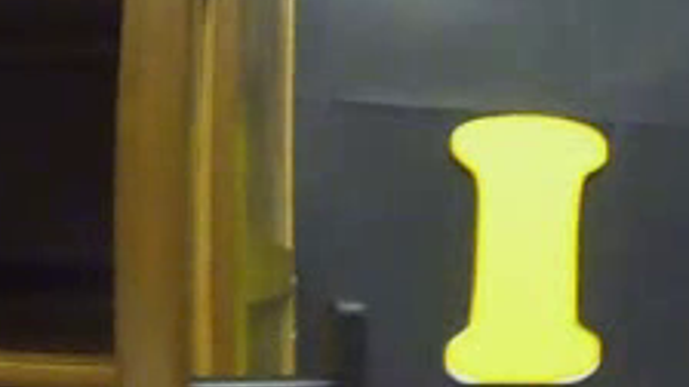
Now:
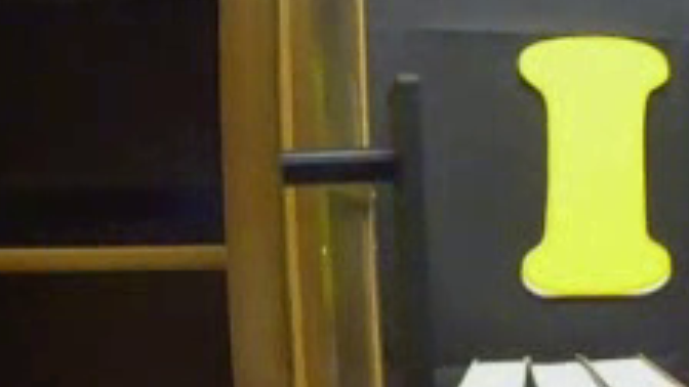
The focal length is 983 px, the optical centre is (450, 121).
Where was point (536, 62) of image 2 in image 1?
[469, 141]
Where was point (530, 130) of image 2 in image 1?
[459, 211]
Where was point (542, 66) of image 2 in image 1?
[475, 144]
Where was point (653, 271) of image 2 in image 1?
[581, 360]
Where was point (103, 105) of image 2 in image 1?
[12, 172]
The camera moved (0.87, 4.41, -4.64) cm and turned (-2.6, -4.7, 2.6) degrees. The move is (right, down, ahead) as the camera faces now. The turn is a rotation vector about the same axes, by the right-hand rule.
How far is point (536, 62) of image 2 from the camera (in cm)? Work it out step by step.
Same point in image 1: (469, 141)
Lens distortion: too large to triangulate
Depth by eye: about 112.6 cm
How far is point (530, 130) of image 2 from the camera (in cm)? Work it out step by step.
Same point in image 1: (459, 211)
Lens distortion: too large to triangulate
Depth by eye: about 111.8 cm
